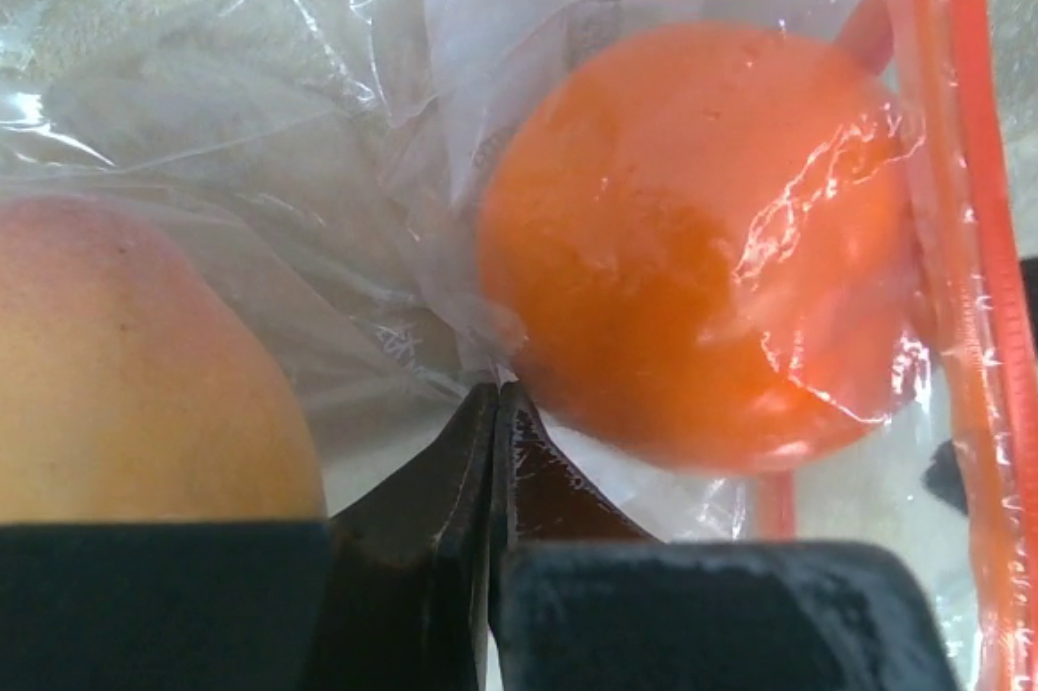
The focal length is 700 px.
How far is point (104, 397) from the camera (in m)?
0.103
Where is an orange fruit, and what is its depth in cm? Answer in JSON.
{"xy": [697, 247], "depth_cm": 11.5}
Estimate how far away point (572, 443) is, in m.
0.166
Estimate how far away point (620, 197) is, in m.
0.117
